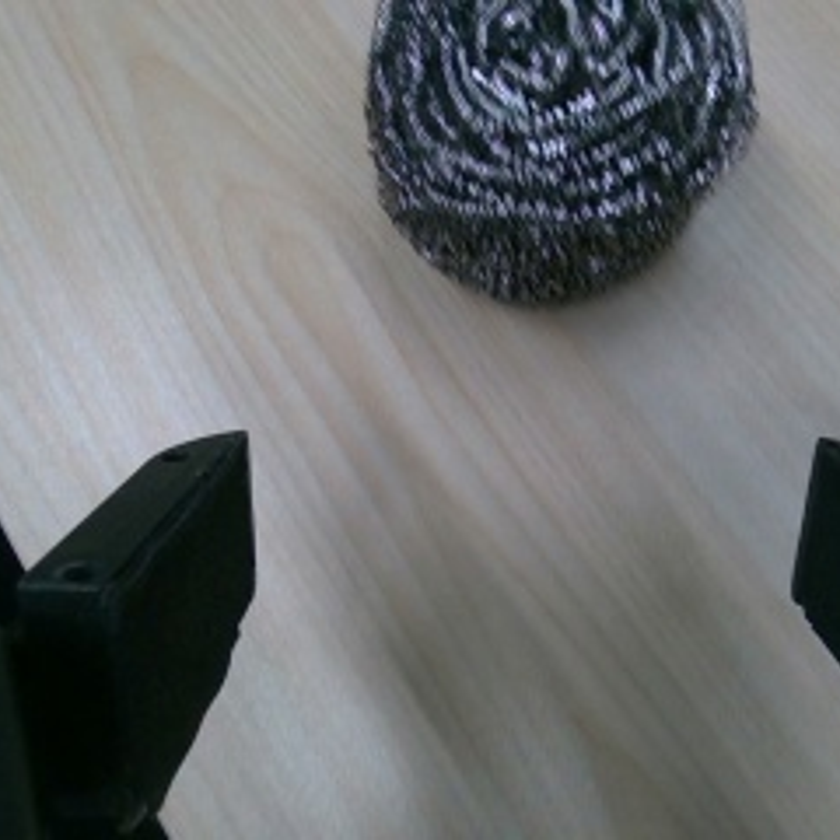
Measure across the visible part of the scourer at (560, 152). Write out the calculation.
Actual span ~ 5.4 cm
Opposite edges: (372, 152), (740, 152)
Span in the image = 740 - 372 = 368 px
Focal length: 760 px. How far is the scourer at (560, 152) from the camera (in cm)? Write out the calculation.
Distance from the camera = focal length * actual span / span in the image = 760 * 5.4 / 368 = 11.2 cm
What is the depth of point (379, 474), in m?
0.137
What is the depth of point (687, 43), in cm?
10.4
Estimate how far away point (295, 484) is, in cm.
13.8
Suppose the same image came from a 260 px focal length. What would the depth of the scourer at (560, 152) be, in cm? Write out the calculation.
Distance from the camera = focal length * actual span / span in the image = 260 * 5.4 / 368 = 3.8 cm
